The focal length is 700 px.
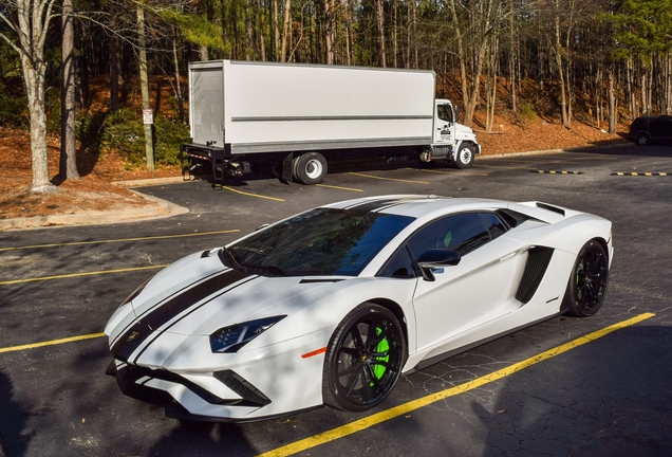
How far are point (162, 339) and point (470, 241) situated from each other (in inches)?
101

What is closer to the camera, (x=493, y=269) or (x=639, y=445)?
(x=639, y=445)

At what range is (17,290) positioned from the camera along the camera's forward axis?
26.1 feet

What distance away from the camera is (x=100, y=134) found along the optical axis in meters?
23.3

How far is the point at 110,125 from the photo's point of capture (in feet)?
76.6

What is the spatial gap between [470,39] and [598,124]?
15.3m

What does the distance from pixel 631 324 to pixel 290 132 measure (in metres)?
15.1

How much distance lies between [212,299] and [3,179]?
1521 cm

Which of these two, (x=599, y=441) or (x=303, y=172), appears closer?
(x=599, y=441)

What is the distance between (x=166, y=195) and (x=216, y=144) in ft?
8.09

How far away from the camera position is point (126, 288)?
7980 mm

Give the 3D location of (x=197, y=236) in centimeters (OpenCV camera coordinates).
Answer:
(-233, 13, 1177)

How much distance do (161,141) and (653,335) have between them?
1925 cm

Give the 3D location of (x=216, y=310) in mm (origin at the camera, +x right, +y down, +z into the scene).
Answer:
(-771, 527, 4508)

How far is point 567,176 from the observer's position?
69.9ft

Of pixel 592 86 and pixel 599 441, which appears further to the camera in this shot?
pixel 592 86

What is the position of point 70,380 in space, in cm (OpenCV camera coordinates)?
(-198, 113, 523)

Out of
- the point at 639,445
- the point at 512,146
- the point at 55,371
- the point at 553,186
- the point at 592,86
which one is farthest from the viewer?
the point at 592,86

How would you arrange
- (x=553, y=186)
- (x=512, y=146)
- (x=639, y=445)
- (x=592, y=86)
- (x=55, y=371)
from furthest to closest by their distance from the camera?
1. (x=592, y=86)
2. (x=512, y=146)
3. (x=553, y=186)
4. (x=55, y=371)
5. (x=639, y=445)

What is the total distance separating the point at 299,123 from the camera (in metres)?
20.7

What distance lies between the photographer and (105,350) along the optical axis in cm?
589

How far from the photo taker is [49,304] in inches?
289

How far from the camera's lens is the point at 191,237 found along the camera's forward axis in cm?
1165
